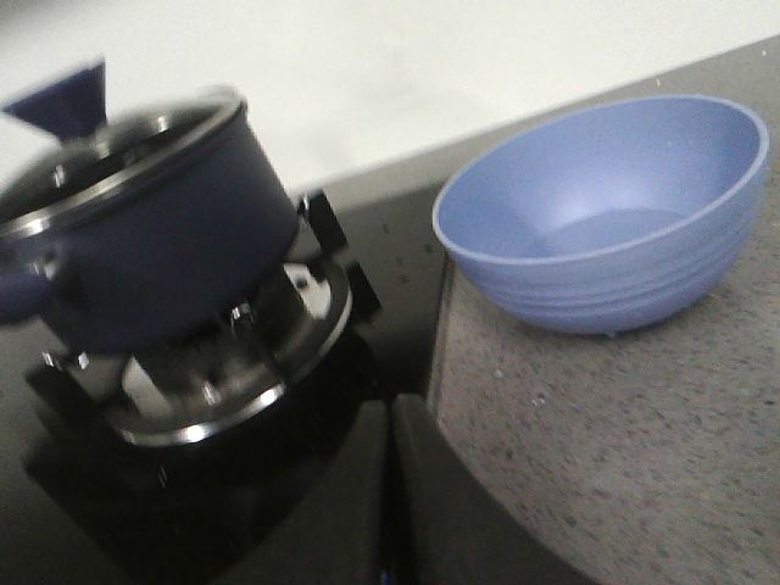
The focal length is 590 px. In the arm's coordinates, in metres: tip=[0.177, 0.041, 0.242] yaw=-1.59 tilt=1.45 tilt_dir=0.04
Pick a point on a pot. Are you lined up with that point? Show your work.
Pot: at (160, 244)
Where the gripper would land if it went straight down: below the picture
Gap right in the picture ≈ -0.118 m
Gap up in the picture ≈ 0.179 m
Picture right, in the arm's axes = (cos(yaw), sin(yaw)) = (cos(-1.59), sin(-1.59)) = (-0.019, -1.000)
Picture up, in the arm's axes = (-sin(yaw), cos(yaw)) = (1.000, -0.019)
Move = gap right · picture right + gap up · picture up = -0.118 · (-0.019, -1.000) + 0.179 · (1.000, -0.019) = (0.181, 0.115) m
New position = tip + move = (0.177, 0.041) + (0.181, 0.115) = (0.358, 0.156) m
Distance to move = √(0.181² + 0.115²) = 0.214 m
Lined up (within 0.02 m)? 0.214 ≥ 0.02, so no
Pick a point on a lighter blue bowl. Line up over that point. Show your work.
Lighter blue bowl: at (603, 213)
Where the gripper would land if it went straight down: below the picture
Gap right in the picture ≈ 0.093 m
Gap up in the picture ≈ 0.232 m
Picture right, in the arm's axes = (cos(yaw), sin(yaw)) = (cos(-1.59), sin(-1.59)) = (-0.019, -1.000)
Picture up, in the arm's axes = (-sin(yaw), cos(yaw)) = (1.000, -0.019)
Move = gap right · picture right + gap up · picture up = 0.093 · (-0.019, -1.000) + 0.232 · (1.000, -0.019) = (0.230, -0.097) m
New position = tip + move = (0.177, 0.041) + (0.230, -0.097) = (0.407, -0.056) m
Distance to move = √(0.230² + (-0.097)²) = 0.250 m
Lined up to begin with (within 0.02 m)? 0.250 ≥ 0.02, so no
